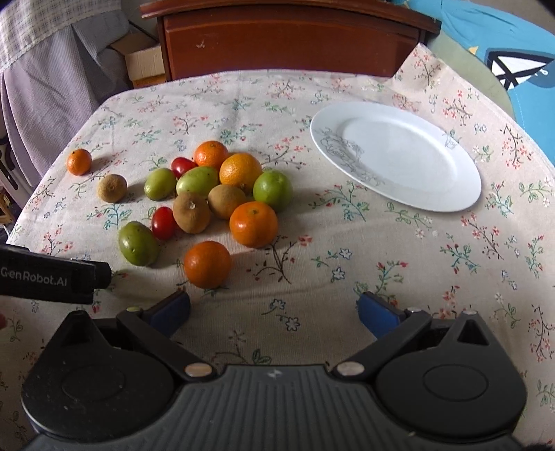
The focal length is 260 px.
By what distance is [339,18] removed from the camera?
292 mm

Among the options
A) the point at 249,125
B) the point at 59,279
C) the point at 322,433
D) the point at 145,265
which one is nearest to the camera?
the point at 322,433

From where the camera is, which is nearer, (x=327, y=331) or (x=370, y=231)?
(x=327, y=331)

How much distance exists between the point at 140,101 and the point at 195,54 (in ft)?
0.395

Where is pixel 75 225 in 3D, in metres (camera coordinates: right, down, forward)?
(-0.187, -0.008, 0.191)

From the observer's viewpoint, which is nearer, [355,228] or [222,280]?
[222,280]

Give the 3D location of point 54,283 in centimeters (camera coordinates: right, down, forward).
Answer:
(-9.5, 2.2, 8.1)

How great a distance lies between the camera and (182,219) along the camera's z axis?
173 millimetres

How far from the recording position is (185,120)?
0.298 m

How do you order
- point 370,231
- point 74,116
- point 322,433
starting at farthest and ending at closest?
point 74,116 → point 370,231 → point 322,433

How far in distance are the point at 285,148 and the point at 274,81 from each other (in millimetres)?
172

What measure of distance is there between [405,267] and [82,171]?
13.20 inches

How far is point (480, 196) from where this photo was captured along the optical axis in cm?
22.0

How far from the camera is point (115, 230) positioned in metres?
0.189

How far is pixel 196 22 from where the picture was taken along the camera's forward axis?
0.293m

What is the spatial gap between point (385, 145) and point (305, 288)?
0.645 feet

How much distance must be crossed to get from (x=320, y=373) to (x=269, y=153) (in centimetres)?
22.5

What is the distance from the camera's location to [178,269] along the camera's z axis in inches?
6.61

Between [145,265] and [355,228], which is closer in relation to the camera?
[145,265]

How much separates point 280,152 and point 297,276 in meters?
0.140

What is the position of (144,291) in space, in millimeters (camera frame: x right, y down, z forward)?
(-87, 39, 157)

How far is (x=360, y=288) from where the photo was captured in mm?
161

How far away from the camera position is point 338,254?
0.581ft
